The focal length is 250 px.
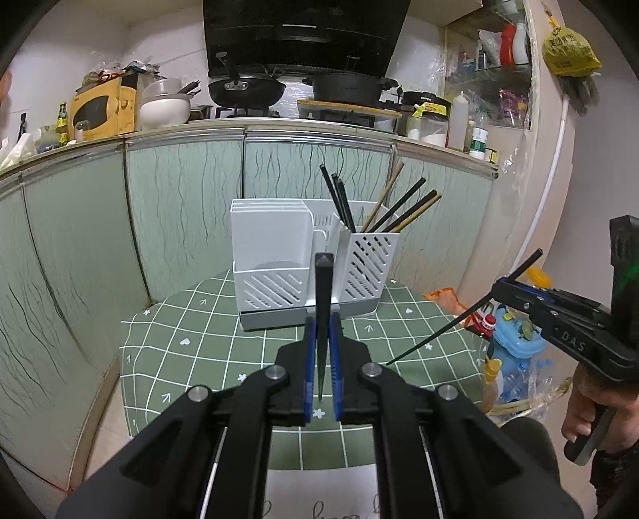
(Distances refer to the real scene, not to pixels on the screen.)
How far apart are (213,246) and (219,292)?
41.0 centimetres

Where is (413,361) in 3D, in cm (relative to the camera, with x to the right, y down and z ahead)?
(14.5, 15.0, 34.1)

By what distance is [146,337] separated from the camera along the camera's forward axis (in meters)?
0.30

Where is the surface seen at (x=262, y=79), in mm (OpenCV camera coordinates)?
(-209, -683, 696)

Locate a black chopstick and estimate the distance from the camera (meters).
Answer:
(322, 288), 0.096 meters

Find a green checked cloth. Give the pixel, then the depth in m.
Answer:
[200,343], 0.324 m

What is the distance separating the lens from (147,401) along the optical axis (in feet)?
0.71

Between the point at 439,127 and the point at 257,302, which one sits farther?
the point at 439,127

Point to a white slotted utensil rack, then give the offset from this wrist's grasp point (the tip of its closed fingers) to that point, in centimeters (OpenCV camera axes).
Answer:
[280, 260], offset (-5.5, -4.2, 20.8)

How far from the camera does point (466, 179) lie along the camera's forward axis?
28.28 inches

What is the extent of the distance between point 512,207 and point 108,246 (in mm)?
1383

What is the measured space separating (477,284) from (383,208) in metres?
0.72

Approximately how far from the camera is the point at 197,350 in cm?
31.3

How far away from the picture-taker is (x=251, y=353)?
0.33 meters

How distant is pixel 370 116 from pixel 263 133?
1.682 feet

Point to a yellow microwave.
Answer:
[104, 108]

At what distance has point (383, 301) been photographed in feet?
1.56

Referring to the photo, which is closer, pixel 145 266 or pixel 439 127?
pixel 439 127

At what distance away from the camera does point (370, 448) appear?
22.0 cm

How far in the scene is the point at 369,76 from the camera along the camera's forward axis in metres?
0.73

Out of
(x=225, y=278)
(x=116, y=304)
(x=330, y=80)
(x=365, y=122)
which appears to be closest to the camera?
(x=225, y=278)
